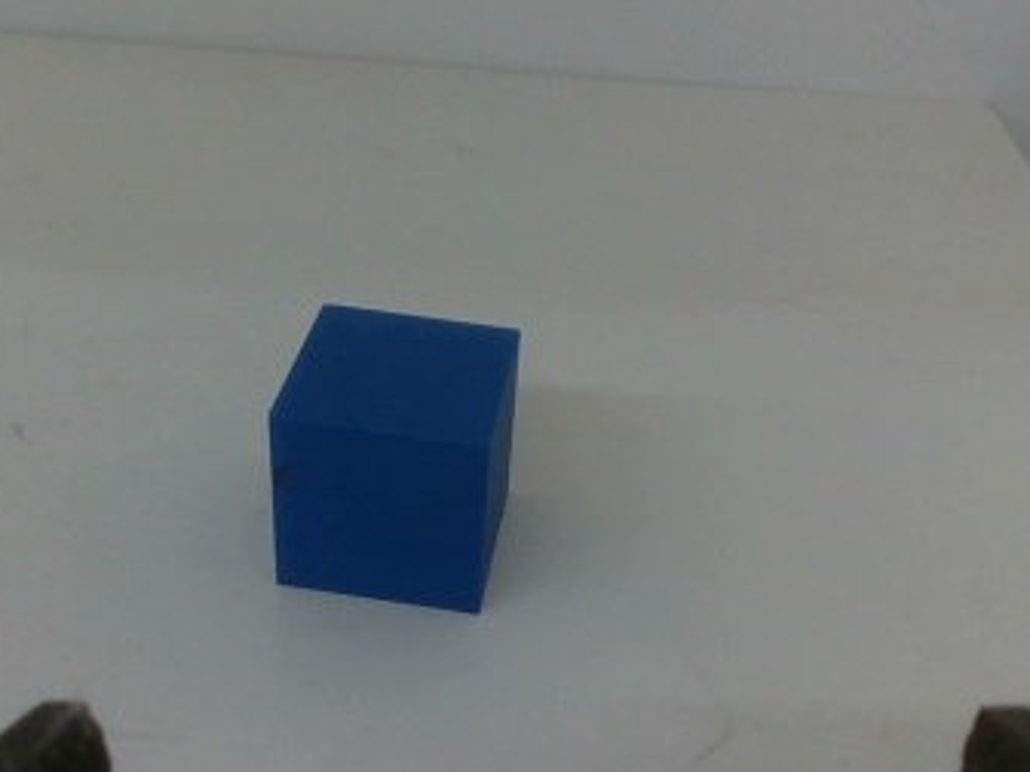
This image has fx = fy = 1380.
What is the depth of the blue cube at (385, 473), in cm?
33.3
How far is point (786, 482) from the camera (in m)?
0.373
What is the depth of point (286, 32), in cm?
61.6
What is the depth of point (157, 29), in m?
0.621
